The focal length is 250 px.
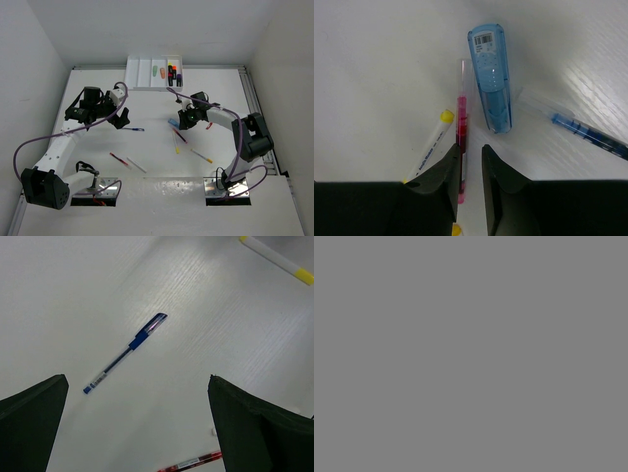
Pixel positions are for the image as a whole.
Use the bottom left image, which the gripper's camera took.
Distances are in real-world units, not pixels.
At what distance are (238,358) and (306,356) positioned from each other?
10.0 centimetres

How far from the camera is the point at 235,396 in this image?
10.8 centimetres

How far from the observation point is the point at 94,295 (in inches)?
12.99

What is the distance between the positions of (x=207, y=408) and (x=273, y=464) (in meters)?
0.269

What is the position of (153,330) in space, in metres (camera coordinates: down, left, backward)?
(-0.032, 0.005, -0.334)

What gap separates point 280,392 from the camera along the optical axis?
350 millimetres

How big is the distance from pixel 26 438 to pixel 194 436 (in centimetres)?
27.0

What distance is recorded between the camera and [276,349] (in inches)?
13.84

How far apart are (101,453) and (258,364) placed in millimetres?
245

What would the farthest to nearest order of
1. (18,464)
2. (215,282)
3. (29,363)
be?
(215,282)
(29,363)
(18,464)

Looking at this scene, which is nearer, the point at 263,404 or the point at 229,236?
the point at 263,404

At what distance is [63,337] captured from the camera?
325 millimetres

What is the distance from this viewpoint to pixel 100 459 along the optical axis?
325 millimetres

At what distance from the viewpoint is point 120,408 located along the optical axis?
32.9cm

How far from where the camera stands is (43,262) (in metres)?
0.325

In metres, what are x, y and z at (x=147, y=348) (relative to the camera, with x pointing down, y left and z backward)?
(-0.008, 0.012, -0.335)

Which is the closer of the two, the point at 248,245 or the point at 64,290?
the point at 64,290

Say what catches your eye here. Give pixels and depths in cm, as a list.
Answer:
- blue pen (125, 352): 32.9 cm
- red pen (189, 464): 33.1 cm
